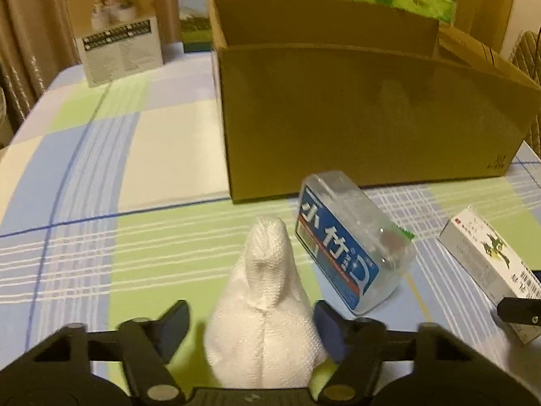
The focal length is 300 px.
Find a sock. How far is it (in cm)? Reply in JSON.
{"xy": [266, 300], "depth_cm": 12.2}
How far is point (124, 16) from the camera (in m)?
0.330
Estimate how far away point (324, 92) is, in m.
0.170
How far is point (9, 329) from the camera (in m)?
0.168
